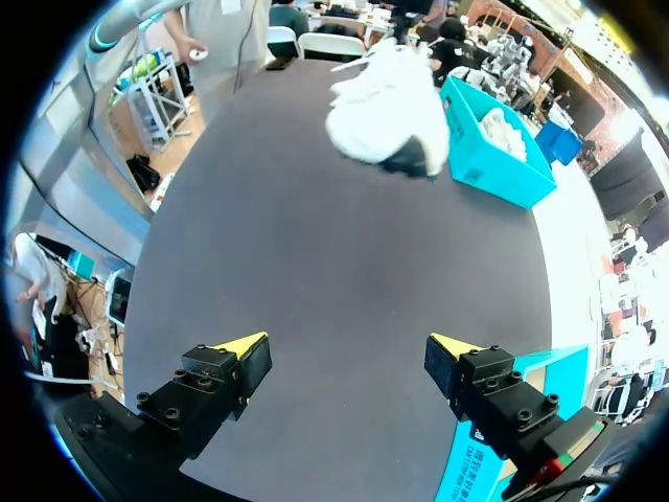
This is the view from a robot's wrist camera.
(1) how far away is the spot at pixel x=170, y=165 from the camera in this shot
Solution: ~118.7 centimeters
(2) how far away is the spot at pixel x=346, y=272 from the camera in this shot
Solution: ~34.7 centimeters
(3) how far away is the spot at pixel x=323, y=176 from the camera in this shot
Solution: ~40.6 centimeters
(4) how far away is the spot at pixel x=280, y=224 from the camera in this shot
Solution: ~35.8 centimeters
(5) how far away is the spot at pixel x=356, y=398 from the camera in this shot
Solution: ~28.2 centimeters
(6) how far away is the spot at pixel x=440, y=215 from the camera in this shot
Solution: ~41.8 centimeters
